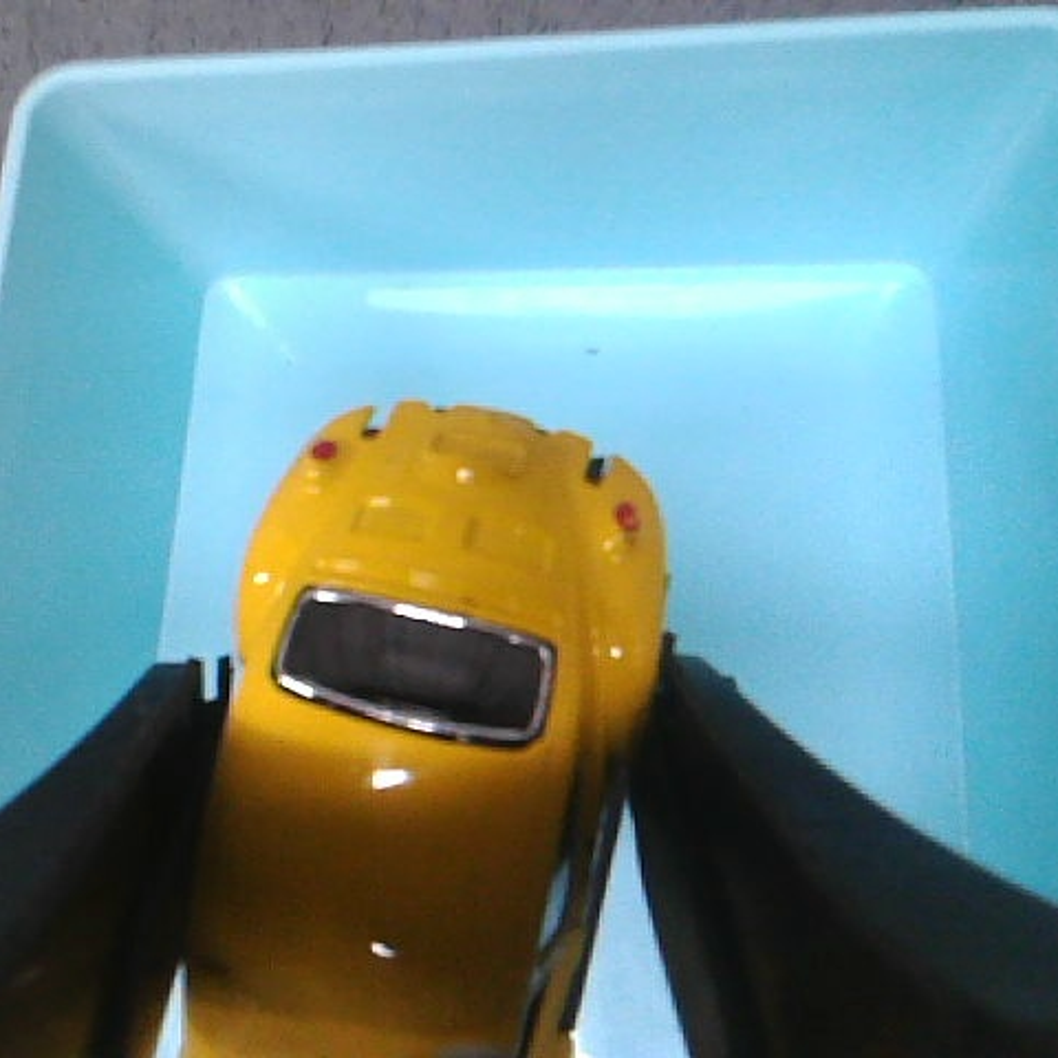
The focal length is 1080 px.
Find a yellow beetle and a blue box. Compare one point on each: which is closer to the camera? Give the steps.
Yellow beetle: at (422, 860), depth: about 9.7 cm
Blue box: at (89, 287), depth: about 28.2 cm
Depths: 9.7 < 28.2
Closer to the camera: yellow beetle
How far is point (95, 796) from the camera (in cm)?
8.6
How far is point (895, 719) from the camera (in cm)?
28.5
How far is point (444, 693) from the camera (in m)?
0.098
